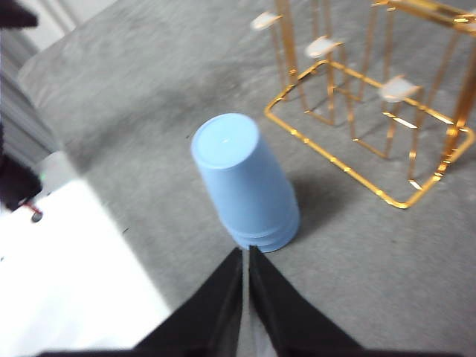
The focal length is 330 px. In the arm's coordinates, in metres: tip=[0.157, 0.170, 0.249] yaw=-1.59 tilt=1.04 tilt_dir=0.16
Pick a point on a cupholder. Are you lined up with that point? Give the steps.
Cupholder: at (454, 134)
Where the gripper would land if lowered straight down: below the image
Error right in the image ≈ 0.158 m
Error up in the image ≈ 0.172 m
Image right, in the arm's axes = (cos(yaw), sin(yaw)) = (cos(-1.59), sin(-1.59)) = (-0.019, -1.000)
Image up, in the arm's axes = (-sin(yaw), cos(yaw)) = (1.000, -0.019)
Move = error right × image right + error up × image up = 0.158 × (-0.019, -1.000) + 0.172 × (1.000, -0.019) = (0.169, -0.161) m
New position = tip + move = (0.157, 0.170) + (0.169, -0.161) = (0.326, 0.009) m
Distance to move = √(0.169² + (-0.161)²) = 0.233 m
Lined up (within 0.02 m)? 0.233 ≥ 0.02, so no
